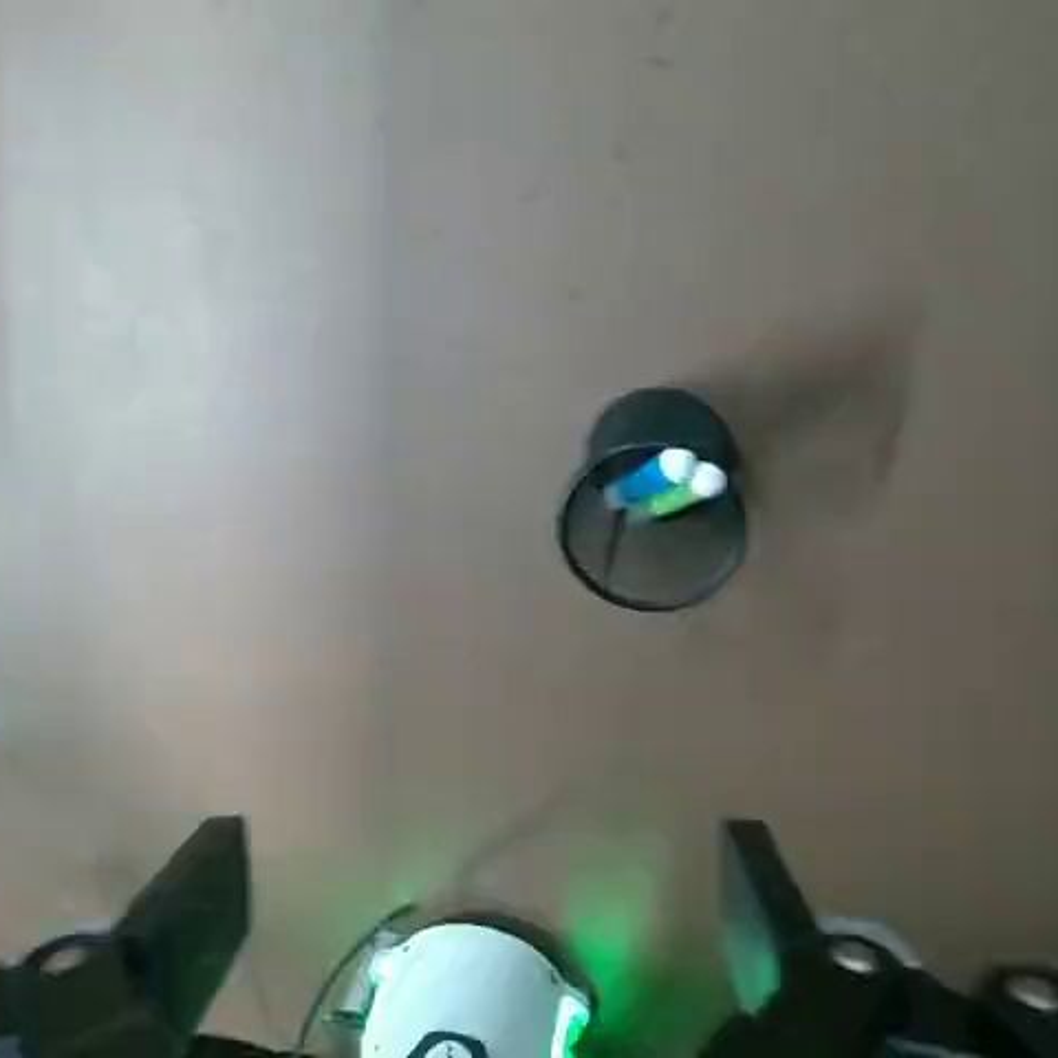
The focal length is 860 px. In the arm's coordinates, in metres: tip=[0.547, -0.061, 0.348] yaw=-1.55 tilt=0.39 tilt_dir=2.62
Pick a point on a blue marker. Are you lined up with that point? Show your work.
Blue marker: at (638, 486)
Spot straight below the gripper: (654, 361)
Error right in the picture ≈ -0.002 m
Error up in the picture ≈ -0.059 m
Picture right, in the arm's axes = (cos(yaw), sin(yaw)) = (cos(-1.55), sin(-1.55)) = (0.021, -1.000)
Picture up, in the arm's axes = (-sin(yaw), cos(yaw)) = (1.000, 0.021)
Move = error right × picture right + error up × picture up = -0.002 × (0.021, -1.000) + (-0.059) × (1.000, 0.021) = (-0.059, 0.001) m
Target = tip + move = (0.547, -0.061) + (-0.059, 0.001) = (0.488, -0.060) m
Distance to move = √((-0.059)² + 0.001²) = 0.059 m
Lined up (within 0.02 m)? 0.059 ≥ 0.02, so no
